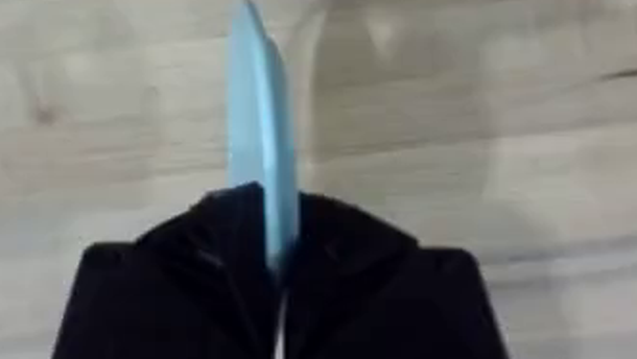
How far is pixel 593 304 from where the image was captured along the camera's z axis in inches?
19.85

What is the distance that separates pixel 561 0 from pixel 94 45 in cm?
31.6

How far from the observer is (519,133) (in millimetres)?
486

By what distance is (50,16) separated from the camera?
0.47m

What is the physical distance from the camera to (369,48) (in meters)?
0.48

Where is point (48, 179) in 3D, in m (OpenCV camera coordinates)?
(-0.191, 0.000, 0.486)

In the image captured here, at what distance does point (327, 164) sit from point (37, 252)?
217mm

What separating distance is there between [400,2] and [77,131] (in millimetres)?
239

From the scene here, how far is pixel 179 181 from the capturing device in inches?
19.18

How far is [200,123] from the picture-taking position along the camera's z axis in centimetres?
48.1

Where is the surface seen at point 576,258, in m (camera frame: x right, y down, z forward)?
(0.177, 0.054, 0.499)

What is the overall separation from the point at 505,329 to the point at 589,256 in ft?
0.25

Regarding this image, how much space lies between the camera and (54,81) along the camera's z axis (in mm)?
476

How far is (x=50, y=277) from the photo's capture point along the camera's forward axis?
49.6 centimetres

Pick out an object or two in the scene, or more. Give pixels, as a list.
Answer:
- blue plate [261, 135]
